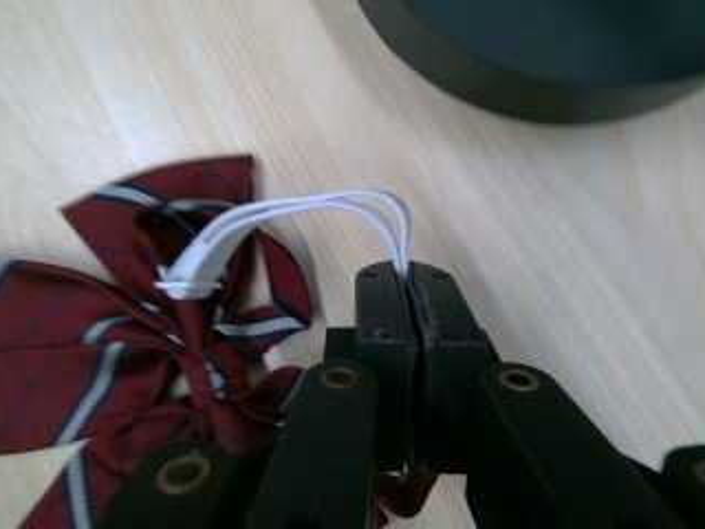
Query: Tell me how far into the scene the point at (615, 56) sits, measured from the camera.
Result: 14.7 cm
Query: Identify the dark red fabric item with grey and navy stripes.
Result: It is a bow tie or ribbon bow.
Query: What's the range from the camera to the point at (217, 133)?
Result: 15.4 cm
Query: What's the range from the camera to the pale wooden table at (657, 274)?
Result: 14.7 cm
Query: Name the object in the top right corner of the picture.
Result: a dark, round bowl or pan
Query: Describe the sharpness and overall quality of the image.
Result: The image is slightly soft and low in resolution, but the main objects are still clear.
